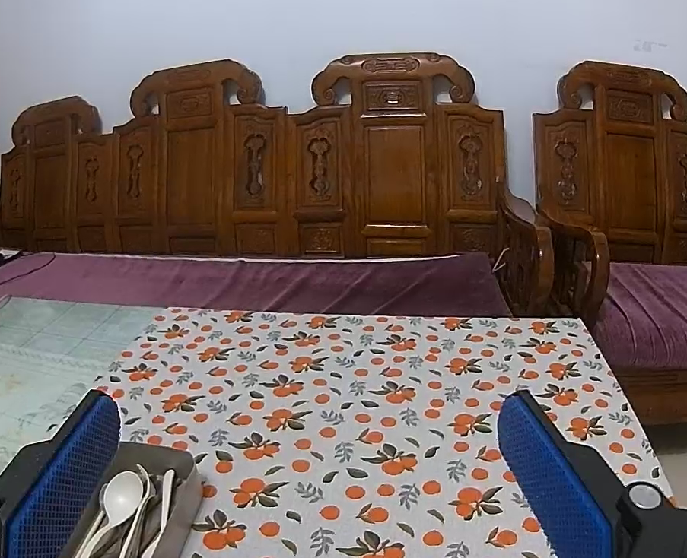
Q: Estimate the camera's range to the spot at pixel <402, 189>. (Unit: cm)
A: Maybe 146.1 centimeters.
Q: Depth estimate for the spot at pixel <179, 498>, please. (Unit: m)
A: The spot at pixel <179, 498> sits about 0.432 meters away.
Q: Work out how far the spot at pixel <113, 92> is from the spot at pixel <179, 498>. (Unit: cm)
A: It's about 166.8 centimeters.
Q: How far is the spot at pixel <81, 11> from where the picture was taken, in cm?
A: Maybe 147.2 centimeters.
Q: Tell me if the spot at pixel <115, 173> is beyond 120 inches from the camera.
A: No
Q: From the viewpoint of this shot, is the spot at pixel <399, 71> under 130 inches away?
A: Yes
